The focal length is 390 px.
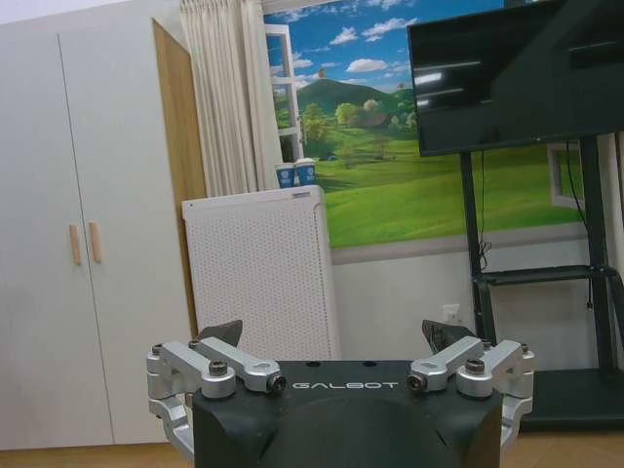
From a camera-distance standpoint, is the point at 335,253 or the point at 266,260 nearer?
the point at 266,260

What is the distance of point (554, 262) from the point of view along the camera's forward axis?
1838mm

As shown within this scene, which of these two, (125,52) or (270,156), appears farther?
(270,156)

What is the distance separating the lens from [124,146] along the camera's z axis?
1522 mm

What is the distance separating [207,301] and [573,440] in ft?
4.94

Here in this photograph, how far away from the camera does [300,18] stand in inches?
74.72

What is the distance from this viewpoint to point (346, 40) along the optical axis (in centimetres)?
188.0

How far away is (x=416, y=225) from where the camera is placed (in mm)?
1901

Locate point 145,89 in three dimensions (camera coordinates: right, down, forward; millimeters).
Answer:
(-654, -597, 1496)

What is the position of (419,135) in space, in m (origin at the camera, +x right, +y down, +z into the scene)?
(0.456, -0.454, 1.636)

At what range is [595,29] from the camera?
150.5 cm

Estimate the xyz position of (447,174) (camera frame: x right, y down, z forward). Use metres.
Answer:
(0.652, -0.328, 1.866)

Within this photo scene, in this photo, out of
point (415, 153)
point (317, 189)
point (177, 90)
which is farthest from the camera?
point (415, 153)

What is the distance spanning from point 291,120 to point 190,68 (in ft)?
1.74

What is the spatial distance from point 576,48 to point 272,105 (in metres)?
1.30

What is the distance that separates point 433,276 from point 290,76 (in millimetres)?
1230

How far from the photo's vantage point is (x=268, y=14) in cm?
191.3

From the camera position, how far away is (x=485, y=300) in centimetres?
164.5

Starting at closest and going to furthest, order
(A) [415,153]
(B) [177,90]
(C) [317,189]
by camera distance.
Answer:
(C) [317,189]
(B) [177,90]
(A) [415,153]

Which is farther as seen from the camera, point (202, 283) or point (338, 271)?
point (338, 271)

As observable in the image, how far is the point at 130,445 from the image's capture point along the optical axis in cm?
172.5

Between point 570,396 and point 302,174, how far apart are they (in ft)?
4.76

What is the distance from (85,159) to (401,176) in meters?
1.40
